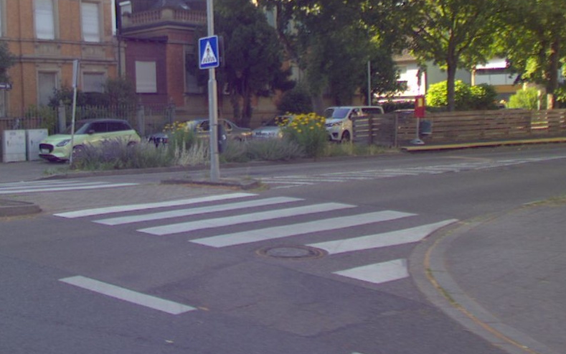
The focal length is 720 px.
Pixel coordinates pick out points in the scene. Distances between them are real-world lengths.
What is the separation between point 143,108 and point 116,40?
17.7ft

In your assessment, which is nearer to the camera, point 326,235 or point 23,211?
point 326,235

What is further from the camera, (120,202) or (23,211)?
(120,202)

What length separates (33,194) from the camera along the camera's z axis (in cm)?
1332

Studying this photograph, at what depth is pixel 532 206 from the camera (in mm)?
12247

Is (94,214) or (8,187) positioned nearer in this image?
(94,214)

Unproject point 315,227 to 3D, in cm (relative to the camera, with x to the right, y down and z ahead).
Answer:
(39, 64, 973)

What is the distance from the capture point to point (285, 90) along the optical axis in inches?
1465

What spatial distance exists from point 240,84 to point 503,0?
12.4 metres

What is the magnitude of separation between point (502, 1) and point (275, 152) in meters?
10.8

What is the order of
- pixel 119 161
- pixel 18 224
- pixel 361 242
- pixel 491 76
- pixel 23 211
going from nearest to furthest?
1. pixel 361 242
2. pixel 18 224
3. pixel 23 211
4. pixel 119 161
5. pixel 491 76

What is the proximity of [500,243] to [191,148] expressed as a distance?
43.3 feet

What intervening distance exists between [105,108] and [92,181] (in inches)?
537

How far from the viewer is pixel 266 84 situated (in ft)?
115

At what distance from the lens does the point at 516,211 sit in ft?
36.3

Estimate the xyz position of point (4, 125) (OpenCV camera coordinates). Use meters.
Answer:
(-11.48, -2.00, 28.16)

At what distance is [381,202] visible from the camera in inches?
481

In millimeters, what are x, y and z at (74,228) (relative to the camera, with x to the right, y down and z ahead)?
(-2722, 678, 9162)

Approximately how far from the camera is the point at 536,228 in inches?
384

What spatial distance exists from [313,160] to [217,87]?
1345 centimetres

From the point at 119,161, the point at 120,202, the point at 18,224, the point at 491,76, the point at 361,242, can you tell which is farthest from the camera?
the point at 491,76

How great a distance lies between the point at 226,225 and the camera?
9545mm

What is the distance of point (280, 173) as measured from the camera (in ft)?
61.1
